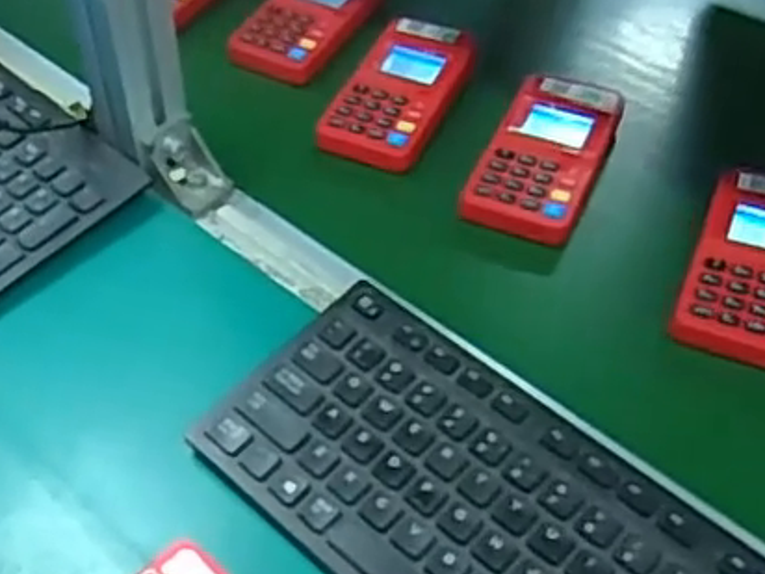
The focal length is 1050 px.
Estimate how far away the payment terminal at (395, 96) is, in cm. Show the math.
Endpoints: (442, 25), (353, 161)
Actual size ≈ 10.3 cm
Apparent size = √((442 - 353)² + (161 - 25)²) = 163 px
Depth = focal length × actual size / apparent size = 1050 × 10.3 / 163 = 66.3 cm
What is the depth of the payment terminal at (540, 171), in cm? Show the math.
Endpoints: (577, 81), (507, 234)
Actual size ≈ 10.0 cm
Apparent size = √((577 - 507)² + (234 - 81)²) = 168 px
Depth = focal length × actual size / apparent size = 1050 × 10.0 / 168 = 62.5 cm
